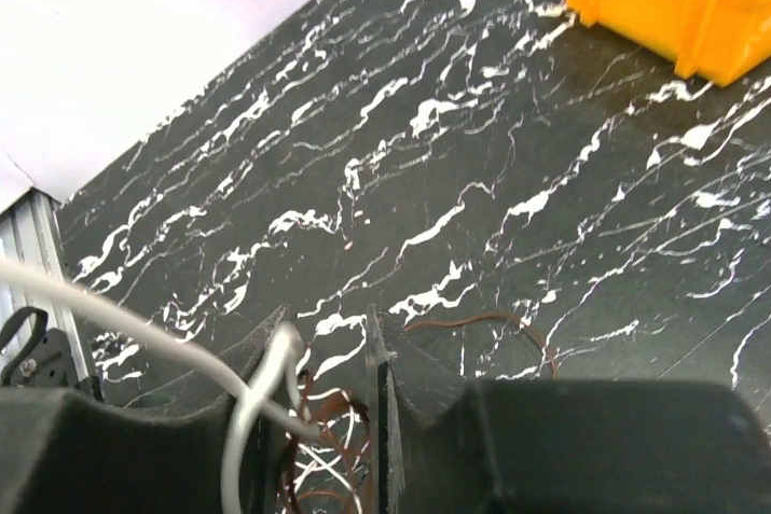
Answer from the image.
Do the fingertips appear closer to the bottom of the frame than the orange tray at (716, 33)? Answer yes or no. yes
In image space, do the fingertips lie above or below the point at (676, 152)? below
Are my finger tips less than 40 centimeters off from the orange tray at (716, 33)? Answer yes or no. yes
